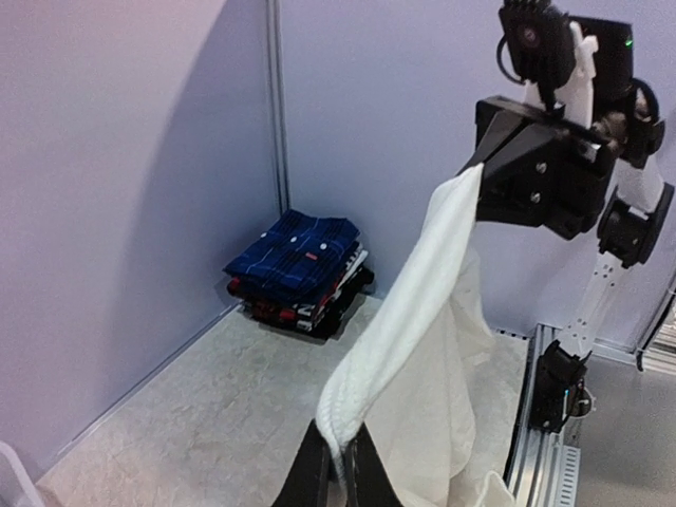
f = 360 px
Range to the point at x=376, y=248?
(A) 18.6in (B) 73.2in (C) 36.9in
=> C
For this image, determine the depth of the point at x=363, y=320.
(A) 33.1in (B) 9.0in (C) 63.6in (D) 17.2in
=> A
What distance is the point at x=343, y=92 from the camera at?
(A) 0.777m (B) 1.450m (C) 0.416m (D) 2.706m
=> A
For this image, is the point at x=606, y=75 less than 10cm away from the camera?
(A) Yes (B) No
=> B
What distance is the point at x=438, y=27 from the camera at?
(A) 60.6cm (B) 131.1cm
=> A
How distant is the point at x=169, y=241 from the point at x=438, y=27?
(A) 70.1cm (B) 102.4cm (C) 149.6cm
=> A
